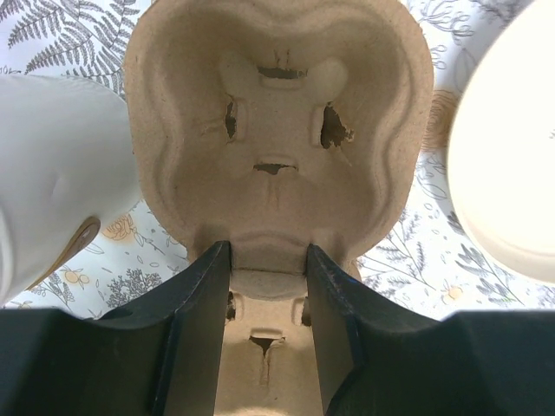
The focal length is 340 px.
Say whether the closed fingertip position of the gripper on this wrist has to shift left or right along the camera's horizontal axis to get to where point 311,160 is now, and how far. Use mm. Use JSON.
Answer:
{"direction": "right", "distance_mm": 21}

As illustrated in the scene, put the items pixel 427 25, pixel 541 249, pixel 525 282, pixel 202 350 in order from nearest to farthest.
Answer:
1. pixel 202 350
2. pixel 427 25
3. pixel 541 249
4. pixel 525 282

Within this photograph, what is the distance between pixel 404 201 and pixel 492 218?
0.146m

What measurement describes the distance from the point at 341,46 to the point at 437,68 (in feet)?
0.396

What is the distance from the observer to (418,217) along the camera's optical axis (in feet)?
0.806

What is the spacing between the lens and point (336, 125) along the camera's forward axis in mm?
150

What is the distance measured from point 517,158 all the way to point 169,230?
0.733 ft

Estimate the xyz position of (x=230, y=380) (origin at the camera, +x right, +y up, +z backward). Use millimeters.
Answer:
(-20, -82, -163)

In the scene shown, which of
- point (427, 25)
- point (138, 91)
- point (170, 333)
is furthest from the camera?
point (427, 25)

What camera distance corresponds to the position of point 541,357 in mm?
30

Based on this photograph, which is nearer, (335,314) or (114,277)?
(335,314)

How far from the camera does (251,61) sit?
141 mm

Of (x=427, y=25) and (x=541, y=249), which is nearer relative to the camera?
(x=427, y=25)

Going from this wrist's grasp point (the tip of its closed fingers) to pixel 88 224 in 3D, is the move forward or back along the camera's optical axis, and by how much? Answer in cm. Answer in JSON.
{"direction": "forward", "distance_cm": 2.2}

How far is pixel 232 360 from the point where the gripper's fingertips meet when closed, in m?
0.063

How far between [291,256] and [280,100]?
70mm

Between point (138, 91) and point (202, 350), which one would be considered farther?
point (138, 91)

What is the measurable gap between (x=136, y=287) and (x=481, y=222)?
0.879ft

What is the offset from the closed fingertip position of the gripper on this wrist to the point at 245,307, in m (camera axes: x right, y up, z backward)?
(-0.011, -0.029, -0.018)

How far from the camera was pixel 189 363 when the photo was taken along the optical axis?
0.078m

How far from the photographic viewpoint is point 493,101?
0.683 feet

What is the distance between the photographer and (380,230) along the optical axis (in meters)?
0.134

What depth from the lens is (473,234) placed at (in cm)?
22.2

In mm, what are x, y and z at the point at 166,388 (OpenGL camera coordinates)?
(-20, -33, -63)

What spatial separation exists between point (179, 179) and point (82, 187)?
0.060 metres

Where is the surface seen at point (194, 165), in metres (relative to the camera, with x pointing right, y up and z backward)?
(-0.032, 0.019, -0.142)

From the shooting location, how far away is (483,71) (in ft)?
0.616
